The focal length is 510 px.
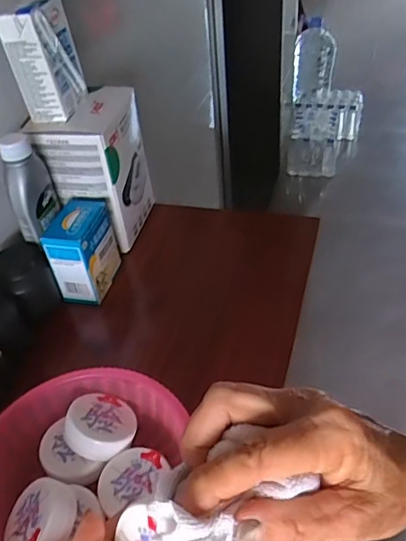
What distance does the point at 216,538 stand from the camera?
0.207 metres

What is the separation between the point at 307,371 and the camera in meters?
1.736

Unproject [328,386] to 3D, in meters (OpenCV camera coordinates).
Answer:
(0.432, 0.400, 1.739)

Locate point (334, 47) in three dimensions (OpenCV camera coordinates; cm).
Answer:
(67.0, -113.4, 261.7)

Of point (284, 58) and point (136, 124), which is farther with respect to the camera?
point (284, 58)

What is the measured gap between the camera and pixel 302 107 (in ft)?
7.769

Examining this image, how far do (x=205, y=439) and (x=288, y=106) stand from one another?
2.487m

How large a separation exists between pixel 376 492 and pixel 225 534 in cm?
6.9

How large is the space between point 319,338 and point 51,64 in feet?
4.626

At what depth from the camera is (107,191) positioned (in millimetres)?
563

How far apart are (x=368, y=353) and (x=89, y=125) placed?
1412mm

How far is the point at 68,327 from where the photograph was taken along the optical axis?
588mm

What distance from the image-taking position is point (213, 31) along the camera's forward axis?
4.146ft

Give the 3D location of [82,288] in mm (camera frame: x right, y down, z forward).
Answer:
(-131, 19, 549)

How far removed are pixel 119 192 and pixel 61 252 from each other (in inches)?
4.11

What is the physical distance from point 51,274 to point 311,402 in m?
0.374

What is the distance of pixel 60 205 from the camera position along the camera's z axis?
576 millimetres

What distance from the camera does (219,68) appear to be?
1.205 meters

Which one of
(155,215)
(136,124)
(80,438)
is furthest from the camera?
(155,215)

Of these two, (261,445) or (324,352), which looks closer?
(261,445)

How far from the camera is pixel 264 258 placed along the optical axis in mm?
702

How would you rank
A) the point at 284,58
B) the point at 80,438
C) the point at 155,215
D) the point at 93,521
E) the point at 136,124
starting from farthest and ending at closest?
1. the point at 284,58
2. the point at 155,215
3. the point at 136,124
4. the point at 80,438
5. the point at 93,521

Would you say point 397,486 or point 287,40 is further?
point 287,40
